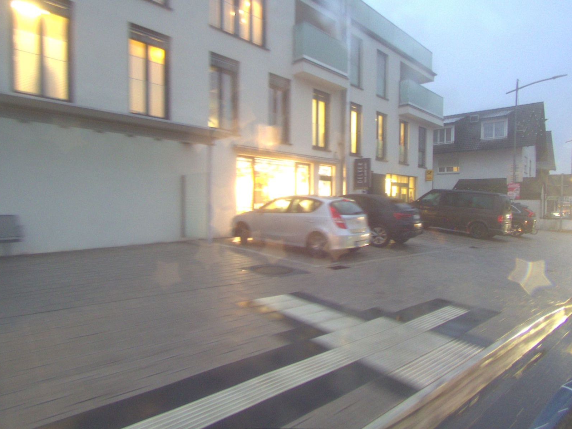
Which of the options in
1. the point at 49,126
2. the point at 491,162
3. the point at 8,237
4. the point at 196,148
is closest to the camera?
the point at 8,237

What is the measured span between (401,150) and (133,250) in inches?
646

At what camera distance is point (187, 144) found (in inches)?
423

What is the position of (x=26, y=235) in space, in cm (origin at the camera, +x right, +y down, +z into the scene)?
(-585, 45, 803)

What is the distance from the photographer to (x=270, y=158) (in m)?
13.5

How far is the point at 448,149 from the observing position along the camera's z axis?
3178cm

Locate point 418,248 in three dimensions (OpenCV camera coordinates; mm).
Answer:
(3930, 979, 10527)

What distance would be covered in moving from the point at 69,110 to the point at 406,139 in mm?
18131

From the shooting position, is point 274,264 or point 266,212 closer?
point 274,264

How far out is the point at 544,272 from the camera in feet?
26.5

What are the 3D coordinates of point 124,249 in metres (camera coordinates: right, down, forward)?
(-4.08, 0.86, 8.99)

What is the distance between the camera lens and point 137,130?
26.9ft

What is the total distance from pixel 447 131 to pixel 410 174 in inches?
573

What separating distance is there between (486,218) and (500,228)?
63 centimetres

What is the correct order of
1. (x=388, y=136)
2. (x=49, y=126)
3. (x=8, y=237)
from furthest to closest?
1. (x=388, y=136)
2. (x=49, y=126)
3. (x=8, y=237)

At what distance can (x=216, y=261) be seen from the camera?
7473mm

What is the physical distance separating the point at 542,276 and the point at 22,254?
37.5ft

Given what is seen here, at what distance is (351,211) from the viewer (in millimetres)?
8326

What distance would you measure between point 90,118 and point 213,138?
3.06 meters

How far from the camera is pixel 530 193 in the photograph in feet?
85.1

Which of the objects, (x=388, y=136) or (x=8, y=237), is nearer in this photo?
(x=8, y=237)

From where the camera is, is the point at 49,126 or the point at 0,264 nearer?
the point at 0,264

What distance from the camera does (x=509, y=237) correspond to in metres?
15.9
